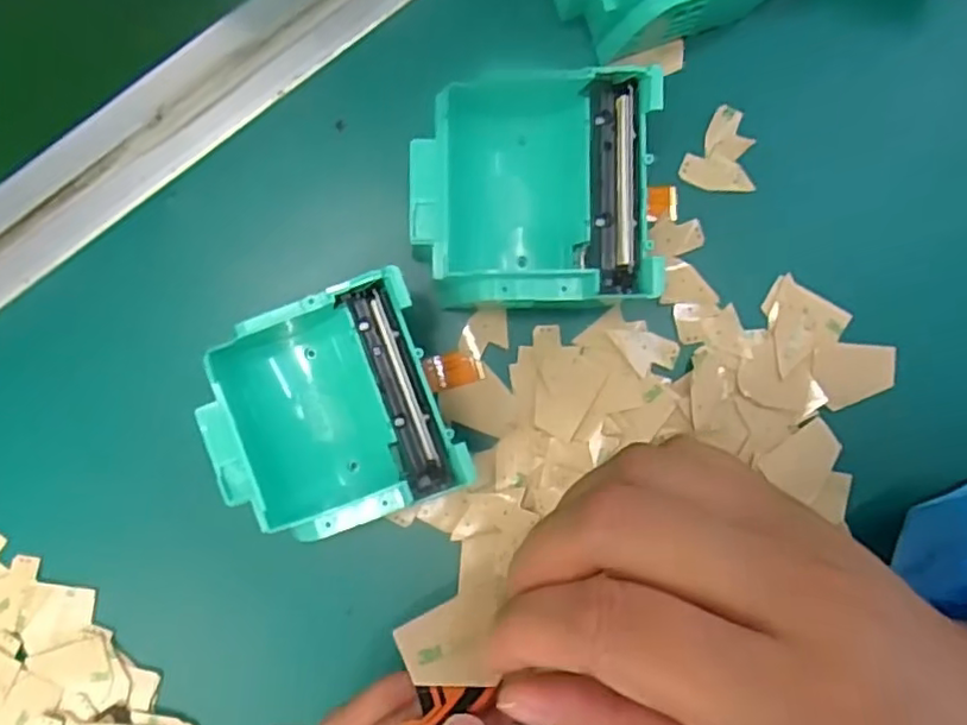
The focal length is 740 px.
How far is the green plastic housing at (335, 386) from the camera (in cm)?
24.7
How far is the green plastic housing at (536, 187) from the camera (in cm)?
24.9
